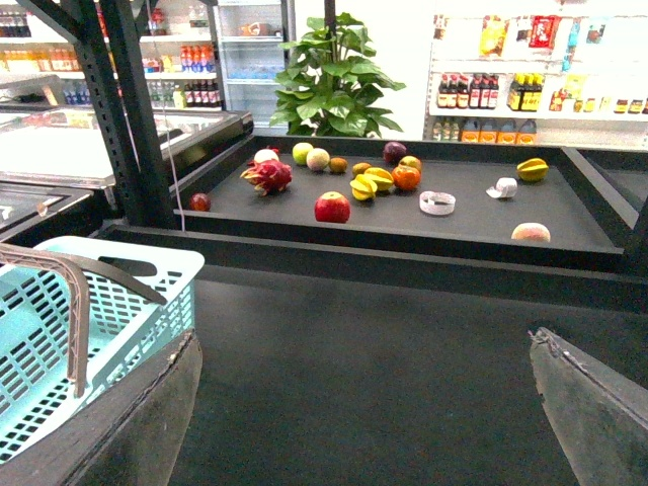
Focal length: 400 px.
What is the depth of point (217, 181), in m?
1.28
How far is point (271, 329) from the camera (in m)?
0.71
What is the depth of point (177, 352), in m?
0.09
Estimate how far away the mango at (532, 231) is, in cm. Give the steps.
Actual size ≈ 7.2 cm
Opposite edges: (514, 230), (549, 233)
Size in the image = √((549 - 514)² + (233 - 230)²) = 35 px
Distance from the camera = focal length · actual size / size in the image = 400 · 7.2 / 35 = 82.3 cm
